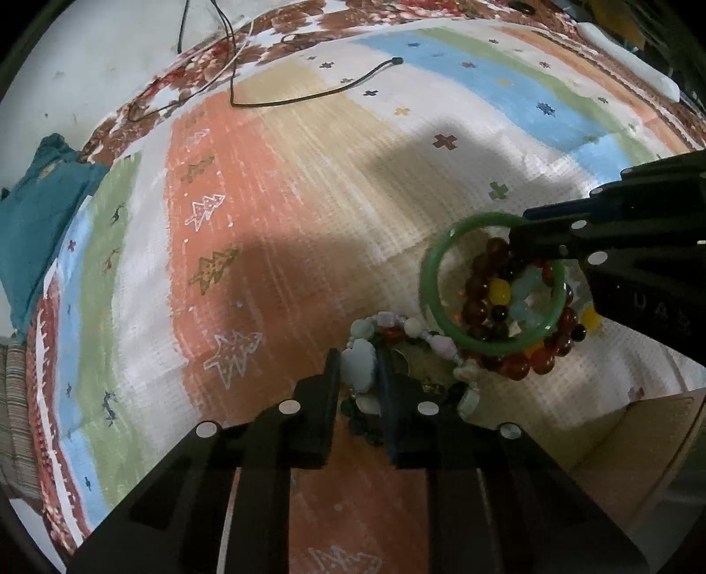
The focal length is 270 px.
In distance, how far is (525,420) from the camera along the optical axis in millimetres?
104

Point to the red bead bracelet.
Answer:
[516,364]

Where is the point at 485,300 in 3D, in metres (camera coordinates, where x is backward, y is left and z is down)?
(-0.131, -0.067, 0.005)

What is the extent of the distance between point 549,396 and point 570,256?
7.2 cm

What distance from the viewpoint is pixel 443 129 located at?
18.0 cm

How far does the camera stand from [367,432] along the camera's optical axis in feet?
0.37

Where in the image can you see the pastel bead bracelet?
(413,329)

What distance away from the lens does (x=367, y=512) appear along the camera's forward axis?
0.10 m

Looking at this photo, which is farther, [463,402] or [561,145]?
[561,145]

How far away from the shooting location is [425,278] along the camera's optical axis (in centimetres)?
13.2

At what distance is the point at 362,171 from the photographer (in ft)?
0.58

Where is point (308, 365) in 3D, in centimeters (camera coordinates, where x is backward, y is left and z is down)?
(-13.1, 2.5, 3.7)

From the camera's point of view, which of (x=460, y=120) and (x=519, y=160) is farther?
(x=460, y=120)

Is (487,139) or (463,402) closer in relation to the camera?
(463,402)

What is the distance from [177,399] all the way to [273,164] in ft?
0.61

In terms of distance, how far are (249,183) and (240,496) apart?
8.16 inches

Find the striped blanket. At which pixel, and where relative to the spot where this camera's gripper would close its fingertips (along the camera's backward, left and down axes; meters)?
[274,212], offset (-0.044, 0.057, -0.089)

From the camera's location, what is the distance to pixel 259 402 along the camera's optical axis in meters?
0.13

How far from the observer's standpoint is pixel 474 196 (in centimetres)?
15.3

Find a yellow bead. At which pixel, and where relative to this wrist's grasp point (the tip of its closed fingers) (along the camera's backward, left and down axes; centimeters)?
(500, 292), offset (0.2, -7.5, -3.4)

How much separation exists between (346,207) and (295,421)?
131mm
